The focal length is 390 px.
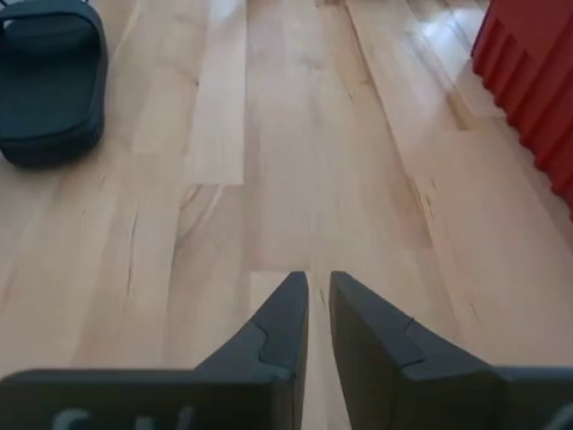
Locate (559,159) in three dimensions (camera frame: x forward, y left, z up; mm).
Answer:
(323, -229, 47)

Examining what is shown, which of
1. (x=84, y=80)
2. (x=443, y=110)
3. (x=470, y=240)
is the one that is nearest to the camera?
(x=470, y=240)

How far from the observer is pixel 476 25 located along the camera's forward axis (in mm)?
524

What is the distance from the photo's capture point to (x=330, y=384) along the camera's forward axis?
0.213 metres

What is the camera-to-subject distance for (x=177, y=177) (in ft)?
0.986

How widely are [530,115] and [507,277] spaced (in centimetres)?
17.6

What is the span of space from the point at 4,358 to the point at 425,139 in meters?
0.352

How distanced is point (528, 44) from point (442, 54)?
124mm

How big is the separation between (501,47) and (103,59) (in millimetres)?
387

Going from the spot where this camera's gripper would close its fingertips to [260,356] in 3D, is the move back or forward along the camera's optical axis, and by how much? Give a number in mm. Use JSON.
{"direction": "back", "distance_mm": 49}

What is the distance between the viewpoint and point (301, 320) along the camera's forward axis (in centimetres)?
7.6

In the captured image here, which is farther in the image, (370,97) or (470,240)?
(370,97)

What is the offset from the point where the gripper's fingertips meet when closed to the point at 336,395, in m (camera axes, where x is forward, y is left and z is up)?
(0.101, -0.017, -0.079)

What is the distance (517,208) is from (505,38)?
0.187m

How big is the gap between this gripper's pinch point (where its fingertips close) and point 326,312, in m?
0.138

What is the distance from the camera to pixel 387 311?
0.261 feet

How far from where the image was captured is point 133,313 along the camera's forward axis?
22.9cm

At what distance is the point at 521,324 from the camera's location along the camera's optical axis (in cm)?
24.6

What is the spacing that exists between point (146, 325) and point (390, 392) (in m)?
0.193

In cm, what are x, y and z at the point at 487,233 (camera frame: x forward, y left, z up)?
(29.2, -15.2, -1.4)

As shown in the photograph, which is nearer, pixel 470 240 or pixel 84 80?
pixel 470 240

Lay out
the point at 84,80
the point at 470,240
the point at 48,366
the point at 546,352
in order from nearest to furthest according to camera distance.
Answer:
the point at 48,366
the point at 546,352
the point at 470,240
the point at 84,80

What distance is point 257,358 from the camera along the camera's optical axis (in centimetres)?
6.0

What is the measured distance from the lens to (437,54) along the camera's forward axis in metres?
0.464

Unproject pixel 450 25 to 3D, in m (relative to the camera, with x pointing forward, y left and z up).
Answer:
(0.516, -0.219, 0.253)

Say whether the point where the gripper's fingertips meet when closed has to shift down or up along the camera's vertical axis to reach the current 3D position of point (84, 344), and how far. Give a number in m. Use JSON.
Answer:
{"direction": "down", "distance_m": 0.053}
